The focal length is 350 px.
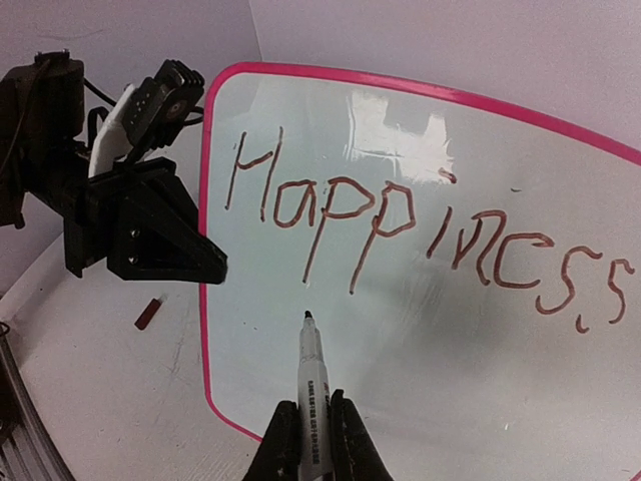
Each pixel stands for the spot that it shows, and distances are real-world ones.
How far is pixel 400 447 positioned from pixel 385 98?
8.21 inches

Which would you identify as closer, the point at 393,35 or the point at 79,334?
the point at 79,334

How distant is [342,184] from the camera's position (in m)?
0.162

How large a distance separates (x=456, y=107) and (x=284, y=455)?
13.7cm

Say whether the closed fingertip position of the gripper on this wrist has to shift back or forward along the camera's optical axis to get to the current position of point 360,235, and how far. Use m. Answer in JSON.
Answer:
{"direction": "forward", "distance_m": 0.072}

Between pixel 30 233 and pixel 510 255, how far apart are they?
664 mm

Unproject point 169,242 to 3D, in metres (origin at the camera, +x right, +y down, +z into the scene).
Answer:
(-0.094, 0.000, 0.212)

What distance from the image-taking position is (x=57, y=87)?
17.9cm

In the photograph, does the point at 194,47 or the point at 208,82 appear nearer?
the point at 194,47

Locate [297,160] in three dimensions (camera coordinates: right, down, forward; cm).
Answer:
(-0.8, -4.0, 16.7)

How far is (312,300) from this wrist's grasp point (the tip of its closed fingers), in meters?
0.097

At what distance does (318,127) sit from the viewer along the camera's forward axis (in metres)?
0.157

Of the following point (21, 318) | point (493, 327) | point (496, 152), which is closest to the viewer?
point (496, 152)

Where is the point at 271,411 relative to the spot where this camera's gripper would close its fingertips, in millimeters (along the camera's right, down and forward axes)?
(-33, 76, 143)

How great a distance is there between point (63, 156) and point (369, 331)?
243 millimetres

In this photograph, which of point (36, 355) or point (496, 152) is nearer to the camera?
point (496, 152)

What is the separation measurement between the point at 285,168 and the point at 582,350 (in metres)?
0.179

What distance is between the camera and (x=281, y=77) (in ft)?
0.513

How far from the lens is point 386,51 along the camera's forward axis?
54.1 centimetres

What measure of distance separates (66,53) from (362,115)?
23.7 cm

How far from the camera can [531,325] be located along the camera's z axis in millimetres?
140

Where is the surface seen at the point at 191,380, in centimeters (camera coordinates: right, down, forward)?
(-12.7, 14.5, 32.7)

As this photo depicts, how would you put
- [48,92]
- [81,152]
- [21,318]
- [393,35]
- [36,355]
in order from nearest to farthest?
[48,92] < [81,152] < [36,355] < [21,318] < [393,35]

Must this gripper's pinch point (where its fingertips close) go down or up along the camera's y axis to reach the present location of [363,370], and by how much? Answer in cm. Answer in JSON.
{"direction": "down", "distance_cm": 2.3}

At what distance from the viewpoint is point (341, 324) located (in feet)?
0.611

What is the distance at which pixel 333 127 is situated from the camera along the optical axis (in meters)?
0.154

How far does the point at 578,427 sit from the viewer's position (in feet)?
0.458
